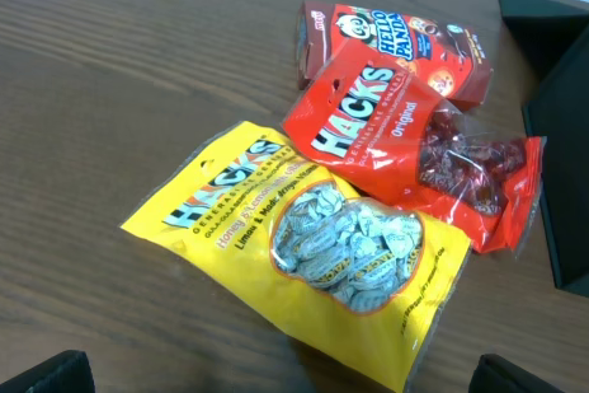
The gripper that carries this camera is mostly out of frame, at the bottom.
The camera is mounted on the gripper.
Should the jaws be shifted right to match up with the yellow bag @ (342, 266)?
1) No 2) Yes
2
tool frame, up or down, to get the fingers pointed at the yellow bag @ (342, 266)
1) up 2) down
2
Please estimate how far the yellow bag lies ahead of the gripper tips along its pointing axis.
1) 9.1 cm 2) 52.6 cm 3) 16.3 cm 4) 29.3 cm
1
